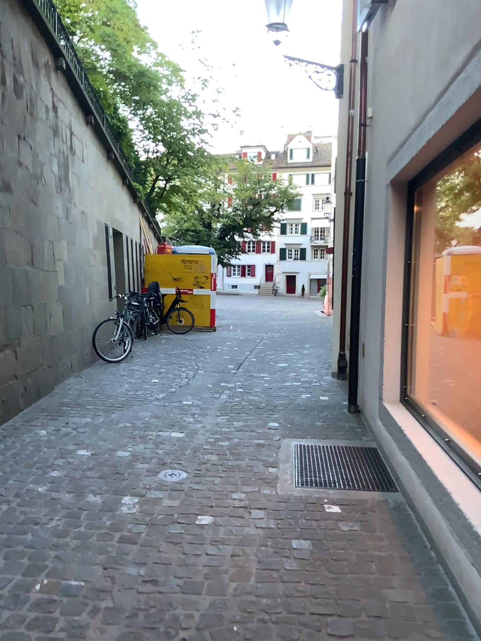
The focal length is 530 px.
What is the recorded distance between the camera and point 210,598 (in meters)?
2.17

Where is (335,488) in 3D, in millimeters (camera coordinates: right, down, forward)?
(603, 1097, 3332)

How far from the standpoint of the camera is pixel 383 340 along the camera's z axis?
4.17 meters

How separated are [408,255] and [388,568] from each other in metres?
2.37

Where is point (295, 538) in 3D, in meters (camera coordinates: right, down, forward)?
(0.28, 1.14, 2.68)

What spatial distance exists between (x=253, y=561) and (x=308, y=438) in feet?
6.59

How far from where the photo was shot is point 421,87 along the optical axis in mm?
2932

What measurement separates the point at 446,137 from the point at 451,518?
1.77m

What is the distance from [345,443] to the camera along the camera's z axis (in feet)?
14.1

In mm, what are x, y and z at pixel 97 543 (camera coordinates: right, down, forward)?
(-693, 1123, 2594)

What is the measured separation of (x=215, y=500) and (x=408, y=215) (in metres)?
2.48

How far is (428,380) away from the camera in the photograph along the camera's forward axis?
330 centimetres

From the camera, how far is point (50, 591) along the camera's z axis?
86.2 inches

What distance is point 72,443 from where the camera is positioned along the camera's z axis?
4062 mm

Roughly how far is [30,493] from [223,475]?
1196 millimetres

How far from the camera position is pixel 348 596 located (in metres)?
2.18

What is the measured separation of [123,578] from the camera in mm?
2307

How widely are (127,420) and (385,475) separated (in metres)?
2.31
